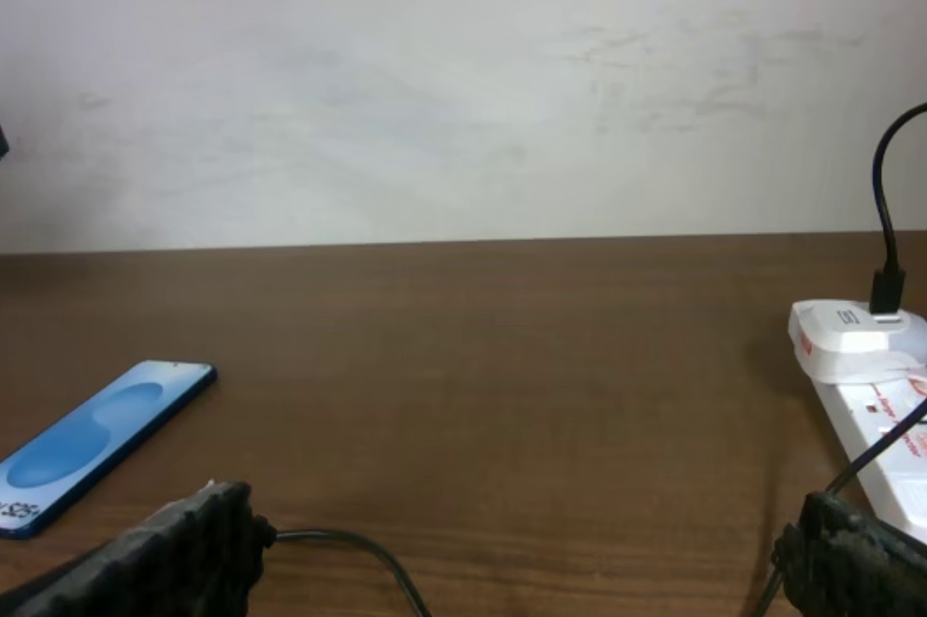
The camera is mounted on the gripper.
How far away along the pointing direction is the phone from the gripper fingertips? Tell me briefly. Roughly 19.7 centimetres.
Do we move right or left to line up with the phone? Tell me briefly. I'd say left.
